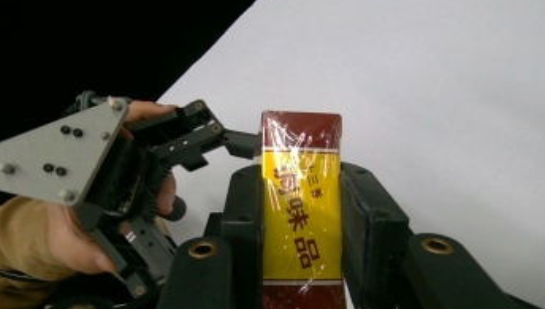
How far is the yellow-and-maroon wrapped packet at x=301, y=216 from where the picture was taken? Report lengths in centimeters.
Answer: 9.8 cm
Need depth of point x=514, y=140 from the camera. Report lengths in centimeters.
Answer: 27.0 cm
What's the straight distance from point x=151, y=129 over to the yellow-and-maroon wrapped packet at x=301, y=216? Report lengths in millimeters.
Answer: 168 mm
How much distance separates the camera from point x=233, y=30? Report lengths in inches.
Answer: 22.3 in
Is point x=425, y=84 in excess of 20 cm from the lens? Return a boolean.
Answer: true
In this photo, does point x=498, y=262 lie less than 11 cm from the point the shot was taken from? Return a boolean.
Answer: false
